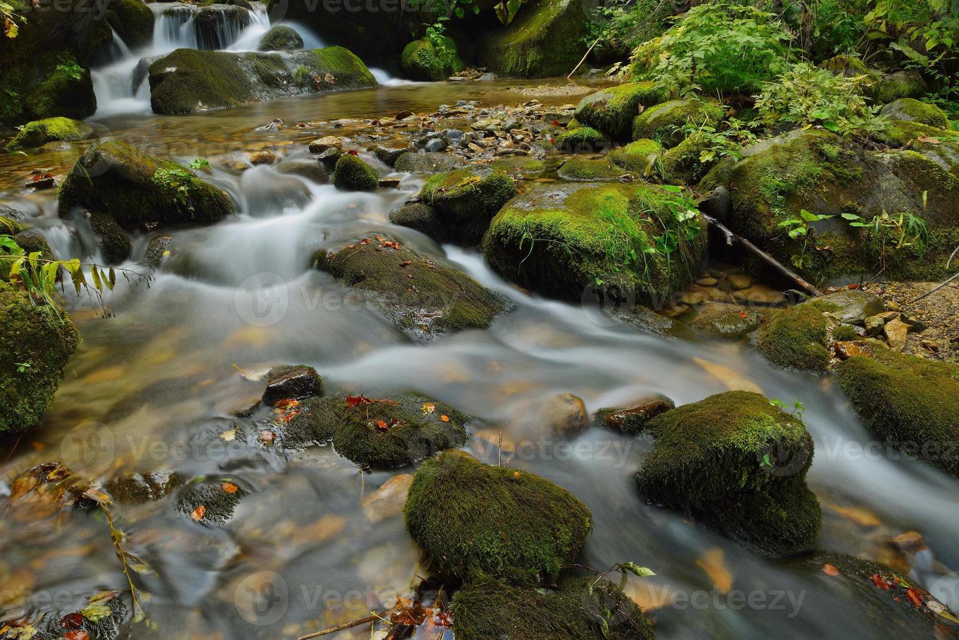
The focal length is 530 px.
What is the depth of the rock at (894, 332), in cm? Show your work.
Endpoints: (896, 317), (896, 350)
Physical size ≈ 24.3 cm
Size in the image = 350 - 317 = 33 px
Distance = focal length × physical size / size in the image = 530 × 24.3 / 33 = 390.3 cm
